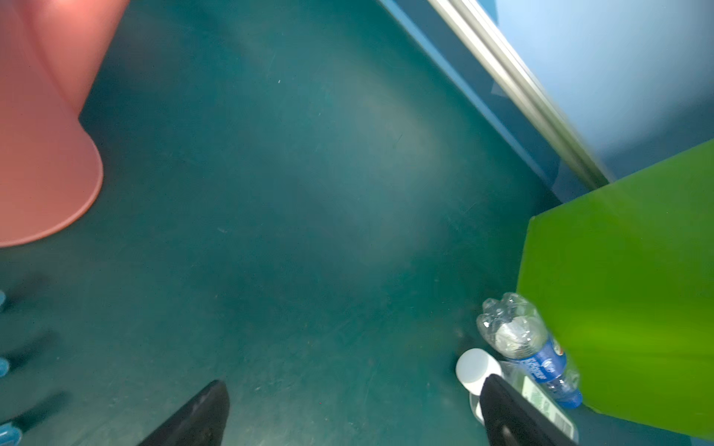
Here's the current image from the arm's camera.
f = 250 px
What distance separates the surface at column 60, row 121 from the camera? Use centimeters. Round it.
About 13 centimeters.
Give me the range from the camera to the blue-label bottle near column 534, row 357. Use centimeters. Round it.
About 26 centimeters.
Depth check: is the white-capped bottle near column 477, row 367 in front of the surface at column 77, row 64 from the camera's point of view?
No.
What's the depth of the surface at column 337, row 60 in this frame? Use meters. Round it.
About 0.31 meters.
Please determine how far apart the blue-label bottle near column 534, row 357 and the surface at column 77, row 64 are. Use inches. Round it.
About 16 inches.
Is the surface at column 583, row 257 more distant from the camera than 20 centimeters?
Yes.
